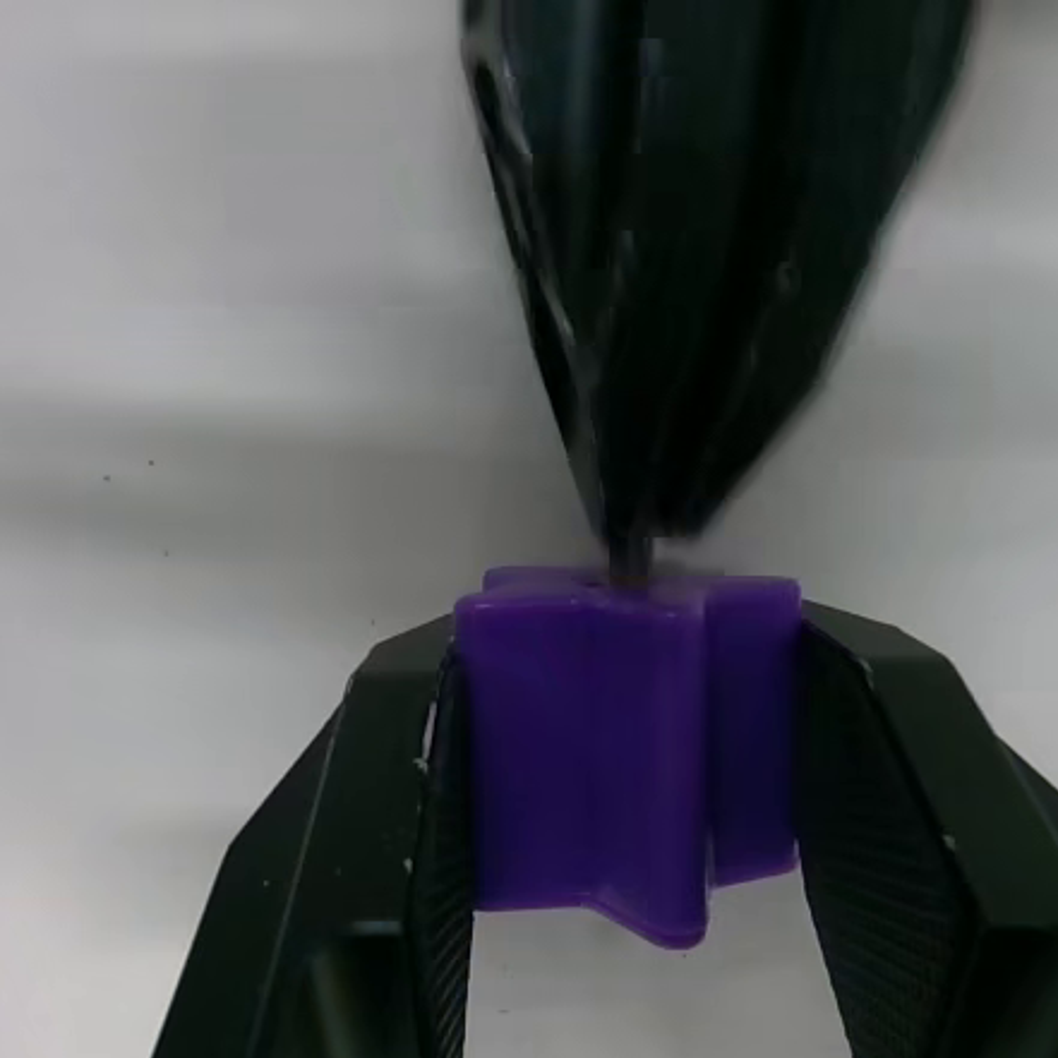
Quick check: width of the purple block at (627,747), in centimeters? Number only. 2.9
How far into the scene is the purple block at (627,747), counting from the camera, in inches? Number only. 3.1
